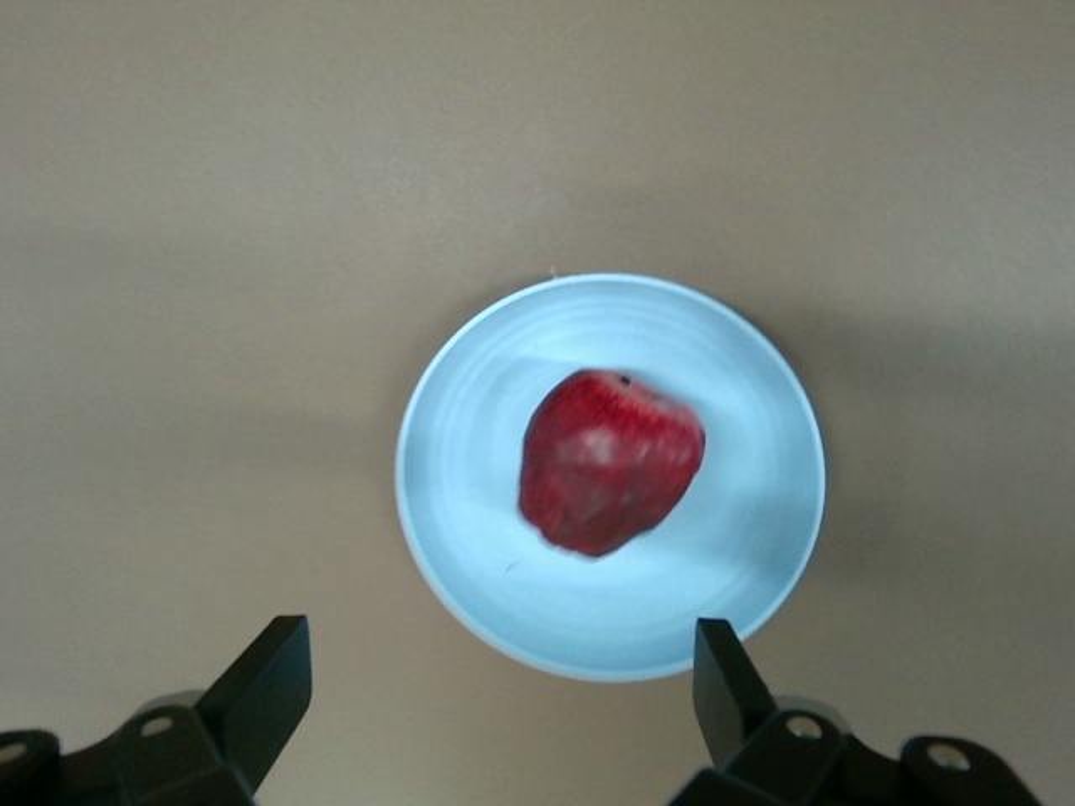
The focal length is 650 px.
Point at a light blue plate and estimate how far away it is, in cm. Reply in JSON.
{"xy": [613, 617], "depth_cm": 33.4}
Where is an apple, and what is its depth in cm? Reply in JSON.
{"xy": [613, 449], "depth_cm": 25.2}
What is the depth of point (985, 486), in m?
0.308
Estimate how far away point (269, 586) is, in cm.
37.0
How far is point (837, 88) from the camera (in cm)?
27.9
